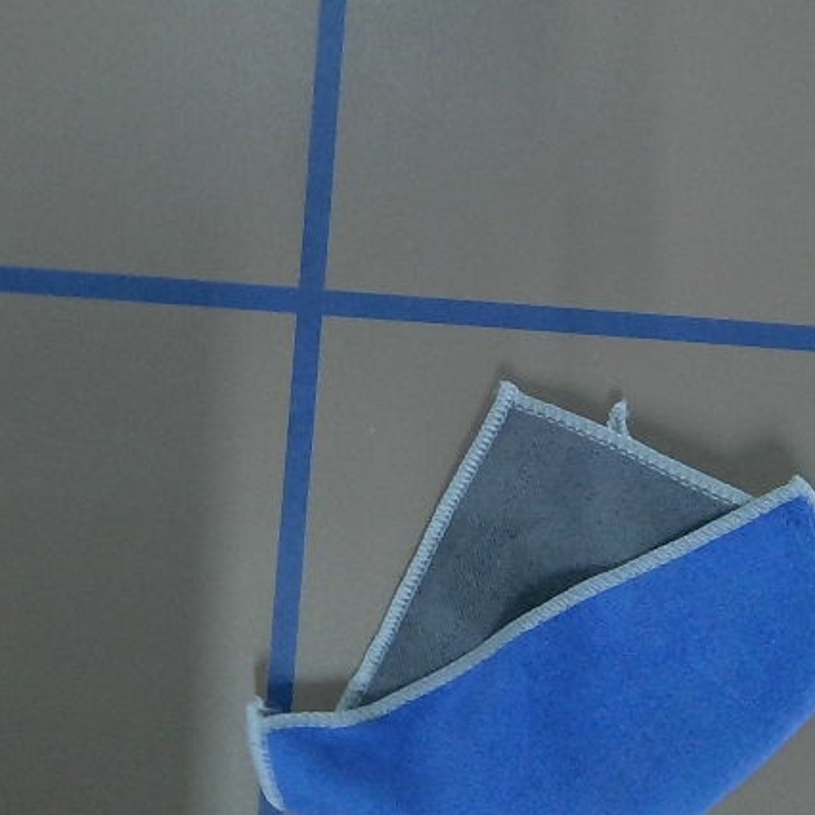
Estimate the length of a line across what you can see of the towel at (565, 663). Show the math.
Actual span ~ 14.5 cm
Endpoints: (419, 549), (728, 791)
Span in pixels = sqrt((728 - 419)**2 + (791 - 549)**2) = 392 px
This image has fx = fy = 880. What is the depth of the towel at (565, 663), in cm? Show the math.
Depth = focal length * actual span / span in pixels = 880 * 14.5 / 392 = 32.6 cm
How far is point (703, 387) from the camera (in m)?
0.353
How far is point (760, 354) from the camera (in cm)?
35.3
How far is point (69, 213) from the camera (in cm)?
34.0
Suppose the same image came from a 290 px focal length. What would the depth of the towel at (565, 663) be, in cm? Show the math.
Depth = focal length * actual span / span in pixels = 290 * 14.5 / 392 = 10.7 cm
